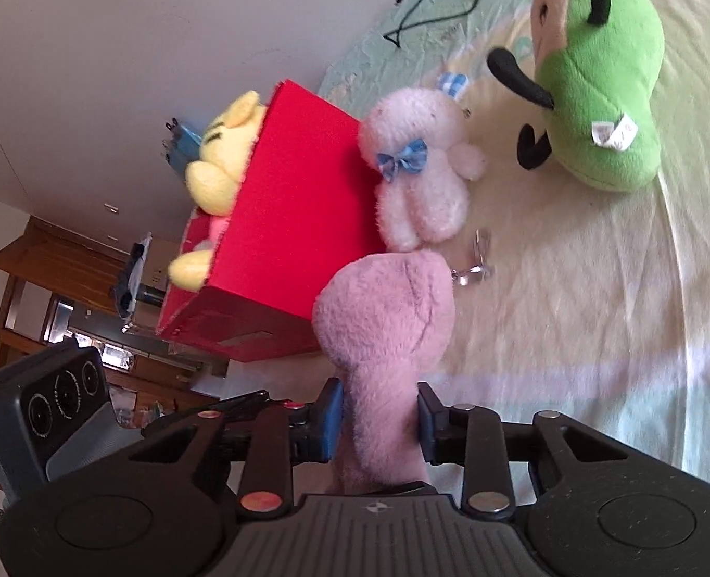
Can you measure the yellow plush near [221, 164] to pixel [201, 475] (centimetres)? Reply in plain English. Somewhere around 24.0cm.
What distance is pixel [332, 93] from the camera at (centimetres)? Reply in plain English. That's 62.6cm.
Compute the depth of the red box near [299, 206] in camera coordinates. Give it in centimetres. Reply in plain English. That's 27.8cm.
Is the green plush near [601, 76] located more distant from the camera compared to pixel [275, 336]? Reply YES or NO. NO.
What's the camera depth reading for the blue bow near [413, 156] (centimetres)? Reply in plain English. 24.3cm, roughly.
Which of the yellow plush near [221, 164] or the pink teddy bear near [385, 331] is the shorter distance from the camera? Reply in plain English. The nearer one is the pink teddy bear.
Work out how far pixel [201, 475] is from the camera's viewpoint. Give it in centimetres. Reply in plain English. Pixel [201, 475] sits about 6.6cm away.
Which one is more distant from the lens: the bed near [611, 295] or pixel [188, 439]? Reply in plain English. Looks like the bed near [611, 295].
